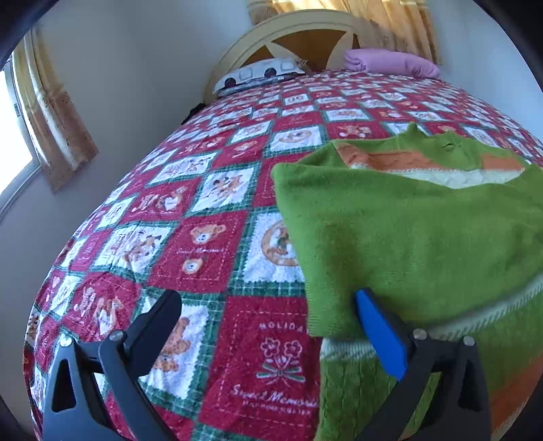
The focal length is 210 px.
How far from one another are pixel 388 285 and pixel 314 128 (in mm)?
281

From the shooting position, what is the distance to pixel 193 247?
0.20 metres

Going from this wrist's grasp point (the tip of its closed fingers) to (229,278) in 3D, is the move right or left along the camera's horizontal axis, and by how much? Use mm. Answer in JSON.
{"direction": "left", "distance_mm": 27}

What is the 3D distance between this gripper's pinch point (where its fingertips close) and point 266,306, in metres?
0.01

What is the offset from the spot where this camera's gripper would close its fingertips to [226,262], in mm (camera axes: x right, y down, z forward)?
(-32, -9, 40)

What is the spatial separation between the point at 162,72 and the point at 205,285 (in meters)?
2.06

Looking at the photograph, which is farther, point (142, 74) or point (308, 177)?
point (142, 74)

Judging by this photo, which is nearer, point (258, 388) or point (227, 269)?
point (258, 388)

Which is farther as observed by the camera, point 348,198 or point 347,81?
point 347,81

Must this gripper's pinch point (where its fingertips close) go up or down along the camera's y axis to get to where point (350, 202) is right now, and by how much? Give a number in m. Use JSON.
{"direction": "up", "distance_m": 0.056}

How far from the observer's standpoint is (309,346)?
0.11 m

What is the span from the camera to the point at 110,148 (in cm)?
108.0

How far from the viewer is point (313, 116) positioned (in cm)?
34.8

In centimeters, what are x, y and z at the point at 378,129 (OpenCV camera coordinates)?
(17.3, -15.5, 25.5)

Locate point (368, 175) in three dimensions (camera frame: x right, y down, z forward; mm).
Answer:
(90, -48, 161)

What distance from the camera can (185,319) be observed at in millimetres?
139

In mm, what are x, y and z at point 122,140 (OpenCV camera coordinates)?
(-1056, -669, 1175)

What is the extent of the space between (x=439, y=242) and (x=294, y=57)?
1.66 m

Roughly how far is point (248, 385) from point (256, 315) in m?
0.05

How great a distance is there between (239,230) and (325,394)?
6.01 inches

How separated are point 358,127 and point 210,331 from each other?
1.065ft

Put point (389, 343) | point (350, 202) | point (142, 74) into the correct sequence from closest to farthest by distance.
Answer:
point (389, 343), point (350, 202), point (142, 74)

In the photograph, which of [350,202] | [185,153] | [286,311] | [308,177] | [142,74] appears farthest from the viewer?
[142,74]

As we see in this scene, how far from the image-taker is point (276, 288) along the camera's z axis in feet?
0.46

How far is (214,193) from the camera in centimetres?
25.5

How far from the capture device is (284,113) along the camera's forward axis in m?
0.42

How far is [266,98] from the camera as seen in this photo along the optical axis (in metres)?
0.66
